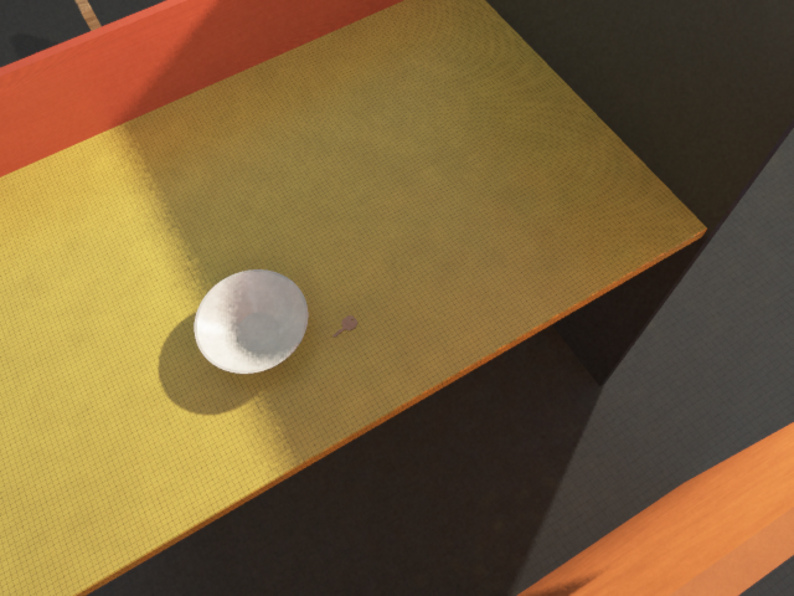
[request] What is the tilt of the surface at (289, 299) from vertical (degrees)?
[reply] 49
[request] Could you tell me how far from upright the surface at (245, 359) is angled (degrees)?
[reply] 49
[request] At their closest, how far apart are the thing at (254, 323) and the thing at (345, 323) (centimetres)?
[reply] 5.8
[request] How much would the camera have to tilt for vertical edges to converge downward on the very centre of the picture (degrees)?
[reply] 27
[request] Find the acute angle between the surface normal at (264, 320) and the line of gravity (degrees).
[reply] 1
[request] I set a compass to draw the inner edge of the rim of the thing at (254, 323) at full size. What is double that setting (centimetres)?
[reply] 17.8
